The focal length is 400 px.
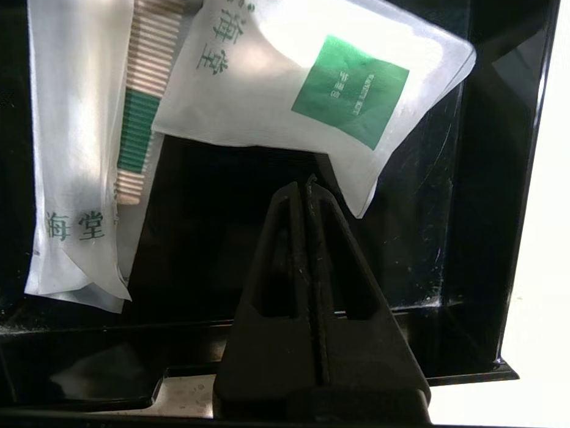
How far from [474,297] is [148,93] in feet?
0.47

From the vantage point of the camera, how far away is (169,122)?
0.14 m

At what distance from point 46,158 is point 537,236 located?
0.672 ft

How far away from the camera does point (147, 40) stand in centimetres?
12.8

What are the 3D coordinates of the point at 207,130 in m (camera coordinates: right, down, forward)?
(-0.028, -0.029, 0.139)

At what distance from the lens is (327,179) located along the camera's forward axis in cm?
15.7

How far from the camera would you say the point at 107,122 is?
12.7cm

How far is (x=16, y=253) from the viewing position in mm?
156

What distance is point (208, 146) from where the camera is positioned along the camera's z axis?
0.15 metres

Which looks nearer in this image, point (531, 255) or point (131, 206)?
point (131, 206)

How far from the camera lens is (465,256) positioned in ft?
0.52

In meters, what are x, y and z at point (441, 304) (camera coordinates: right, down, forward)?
(0.069, 0.040, 0.178)

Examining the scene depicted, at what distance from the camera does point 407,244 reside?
17.0cm

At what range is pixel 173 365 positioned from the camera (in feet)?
0.50

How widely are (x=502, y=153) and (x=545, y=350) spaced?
0.13 meters

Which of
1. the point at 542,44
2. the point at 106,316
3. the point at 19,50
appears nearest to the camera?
the point at 542,44

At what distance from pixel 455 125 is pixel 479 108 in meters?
0.01

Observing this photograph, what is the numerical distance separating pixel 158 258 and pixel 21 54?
0.289 feet

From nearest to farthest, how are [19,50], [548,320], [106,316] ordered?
[19,50] → [106,316] → [548,320]

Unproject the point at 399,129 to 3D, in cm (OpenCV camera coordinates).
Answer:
(3.8, -2.9, 13.7)

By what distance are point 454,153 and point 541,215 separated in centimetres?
6.3

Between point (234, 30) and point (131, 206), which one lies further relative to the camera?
point (131, 206)

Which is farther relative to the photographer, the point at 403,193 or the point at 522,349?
the point at 522,349
